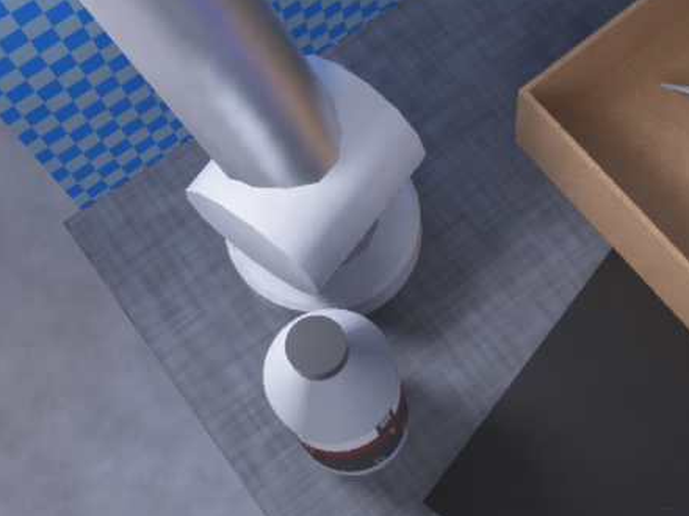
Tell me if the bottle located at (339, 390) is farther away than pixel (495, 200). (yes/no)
No.
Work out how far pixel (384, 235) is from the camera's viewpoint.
74.9 cm.
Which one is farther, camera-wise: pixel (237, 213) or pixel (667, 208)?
Pixel (667, 208).
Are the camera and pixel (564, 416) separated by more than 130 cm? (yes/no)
No.
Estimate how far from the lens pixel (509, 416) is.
73.6 cm.
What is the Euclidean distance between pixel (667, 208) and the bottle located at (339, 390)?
29.5 cm.
